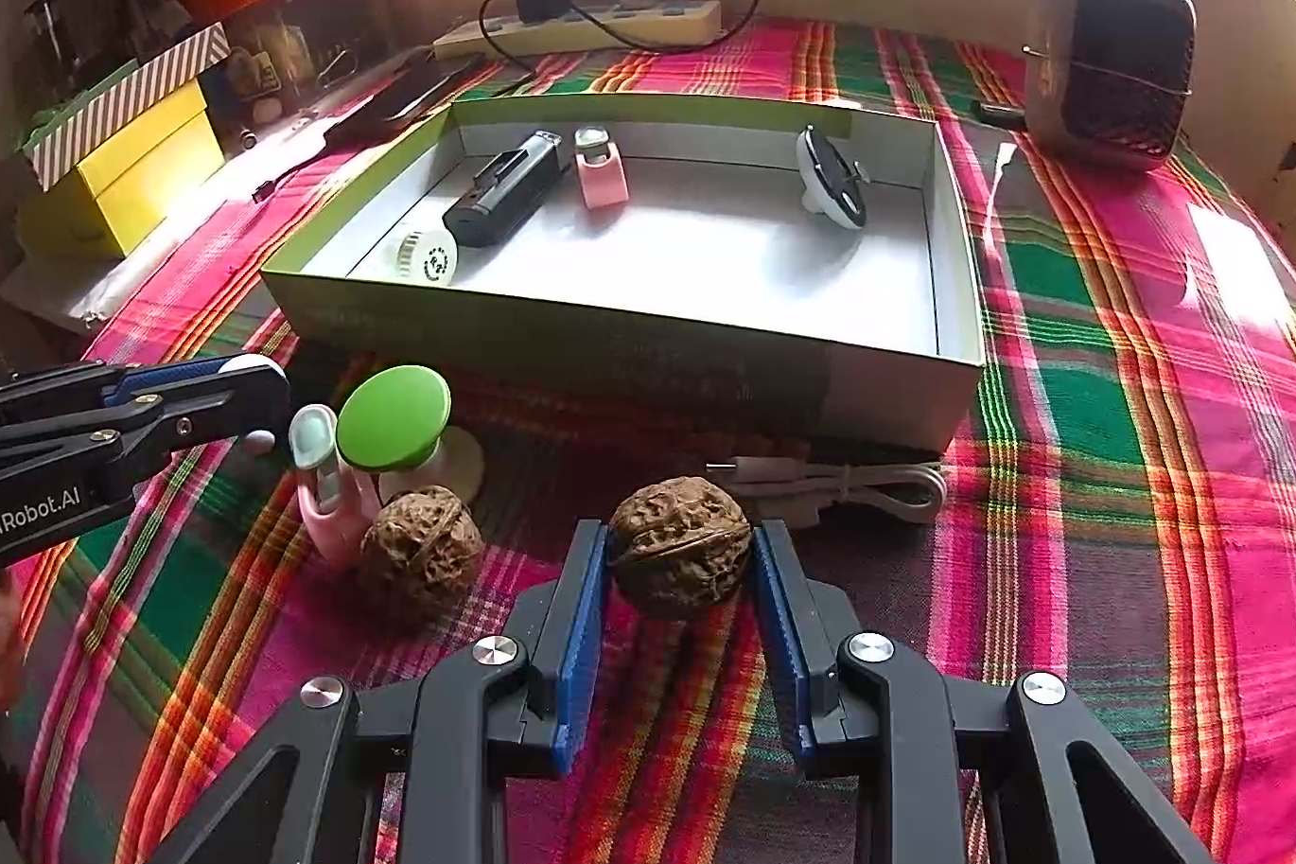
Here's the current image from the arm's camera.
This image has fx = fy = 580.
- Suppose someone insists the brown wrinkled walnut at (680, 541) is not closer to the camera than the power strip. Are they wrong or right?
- Wrong
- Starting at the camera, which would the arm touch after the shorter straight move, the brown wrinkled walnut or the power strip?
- The brown wrinkled walnut
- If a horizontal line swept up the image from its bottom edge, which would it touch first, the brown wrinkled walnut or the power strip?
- The brown wrinkled walnut
